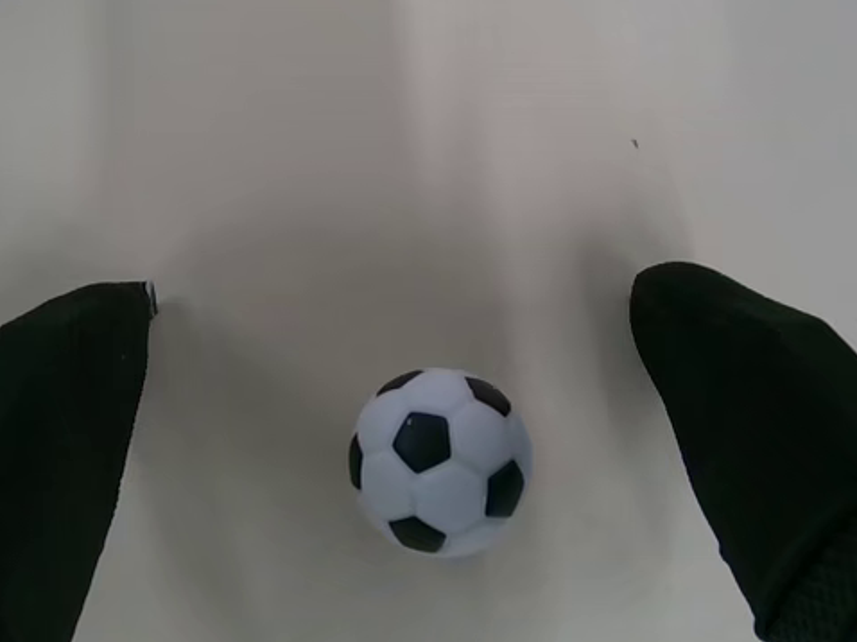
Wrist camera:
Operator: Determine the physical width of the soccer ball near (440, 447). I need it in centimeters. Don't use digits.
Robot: Two centimetres
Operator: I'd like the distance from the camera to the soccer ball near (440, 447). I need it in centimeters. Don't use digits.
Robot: Eight centimetres
